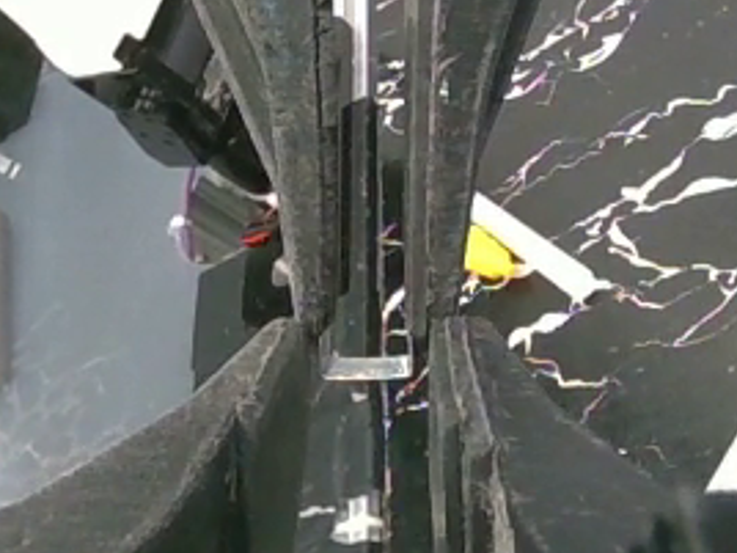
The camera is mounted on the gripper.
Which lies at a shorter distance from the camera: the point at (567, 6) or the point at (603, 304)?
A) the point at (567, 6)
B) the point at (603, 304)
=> B
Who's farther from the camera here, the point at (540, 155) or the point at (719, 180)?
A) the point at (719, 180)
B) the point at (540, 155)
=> B
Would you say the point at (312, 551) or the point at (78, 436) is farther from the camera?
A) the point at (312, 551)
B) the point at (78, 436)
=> B
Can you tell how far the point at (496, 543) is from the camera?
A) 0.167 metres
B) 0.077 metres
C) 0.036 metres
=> B
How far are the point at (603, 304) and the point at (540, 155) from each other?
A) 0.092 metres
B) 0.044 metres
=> A
